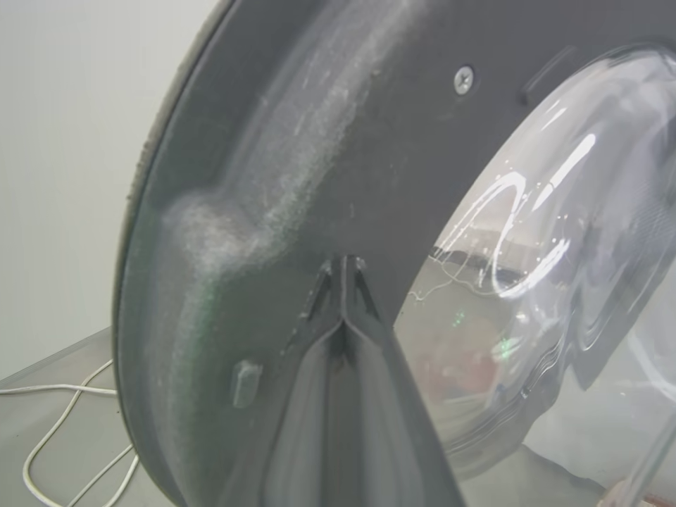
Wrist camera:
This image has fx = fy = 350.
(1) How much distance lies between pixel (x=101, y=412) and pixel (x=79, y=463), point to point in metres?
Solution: 0.104m
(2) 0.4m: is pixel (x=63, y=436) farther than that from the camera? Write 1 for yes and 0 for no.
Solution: 1
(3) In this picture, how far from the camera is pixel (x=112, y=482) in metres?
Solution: 0.586m
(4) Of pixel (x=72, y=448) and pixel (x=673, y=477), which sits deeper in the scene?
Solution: Pixel (x=72, y=448)
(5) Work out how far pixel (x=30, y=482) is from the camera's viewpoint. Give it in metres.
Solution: 0.582m
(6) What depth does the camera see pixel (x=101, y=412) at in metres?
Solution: 0.701m
